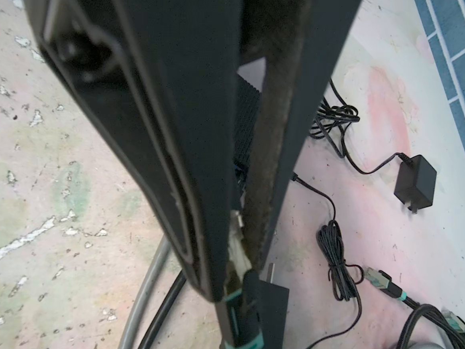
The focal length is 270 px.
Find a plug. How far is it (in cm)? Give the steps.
Location: (416, 177)
Opposite edges: (411, 210), (419, 155)
Apparent size = √((419 − 411)² + (210 − 155)²) = 56 px
Physical size ≈ 6.2 cm
Depth = focal length × physical size ÷ apparent size = 270 × 6.2 ÷ 56 = 29.9 cm
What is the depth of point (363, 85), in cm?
34.4
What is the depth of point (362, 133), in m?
0.32
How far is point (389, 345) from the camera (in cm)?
25.8
